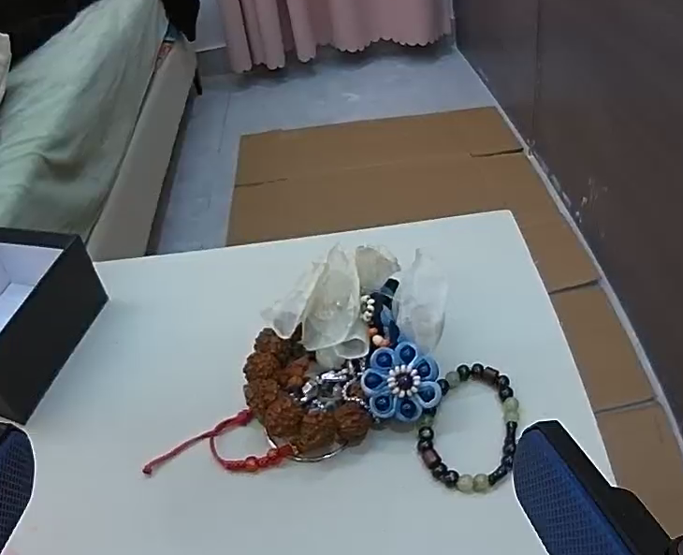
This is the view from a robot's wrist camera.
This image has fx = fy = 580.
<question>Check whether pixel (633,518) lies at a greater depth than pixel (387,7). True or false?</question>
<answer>False</answer>
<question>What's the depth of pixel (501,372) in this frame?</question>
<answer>Approx. 30.6 centimetres</answer>
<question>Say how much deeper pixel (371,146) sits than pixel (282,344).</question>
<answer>Approx. 104.6 centimetres</answer>
